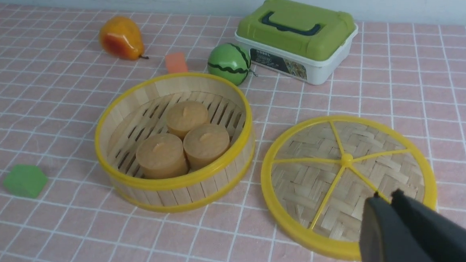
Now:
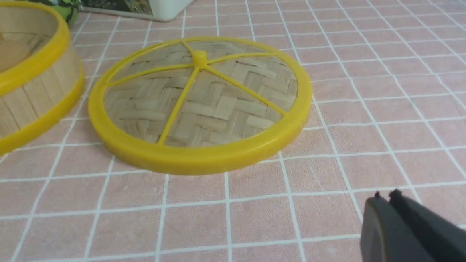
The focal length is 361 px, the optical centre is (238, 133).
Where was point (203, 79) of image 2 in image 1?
[347, 177]
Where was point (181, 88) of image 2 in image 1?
[329, 183]
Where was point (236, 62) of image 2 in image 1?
[375, 161]
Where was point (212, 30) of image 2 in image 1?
[355, 102]
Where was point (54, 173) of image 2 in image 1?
[238, 230]
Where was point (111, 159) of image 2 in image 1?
[274, 227]
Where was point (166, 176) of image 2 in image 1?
[312, 253]
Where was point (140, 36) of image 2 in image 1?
[295, 99]
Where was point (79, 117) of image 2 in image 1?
[252, 182]
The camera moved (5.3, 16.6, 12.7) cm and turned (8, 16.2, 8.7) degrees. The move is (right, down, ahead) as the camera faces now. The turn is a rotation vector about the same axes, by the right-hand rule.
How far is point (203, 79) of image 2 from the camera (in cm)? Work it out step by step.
Same point in image 1: (347, 177)
Lens distortion: small
Corrected for the turn = (347, 177) rotated by (-8, -16.2, -8.7) degrees = (252, 217)
Parallax in y = 217 - 79 = 138 px
Pixels from centre = 217 - 133 = 84 px
Depth = (focal length * move down - pixels from centre * move ahead) / parallax = (361 * 16.6 - 84 * 12.7) / 138 = (5992.6 - 1066.8) / 138 = 4925.8 / 138 = 35.7 cm
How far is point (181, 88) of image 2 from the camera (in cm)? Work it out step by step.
Same point in image 1: (329, 183)
Lens distortion: small
Corrected for the turn = (329, 183) rotated by (-8, -16.2, -8.7) degrees = (237, 227)
Parallax in y = 227 - 88 = 139 px
Pixels from centre = 227 - 133 = 94 px
Depth = (focal length * move down - pixels from centre * move ahead) / parallax = (361 * 16.6 - 94 * 12.7) / 139 = (5992.6 - 1193.8) / 139 = 4798.8 / 139 = 34.5 cm
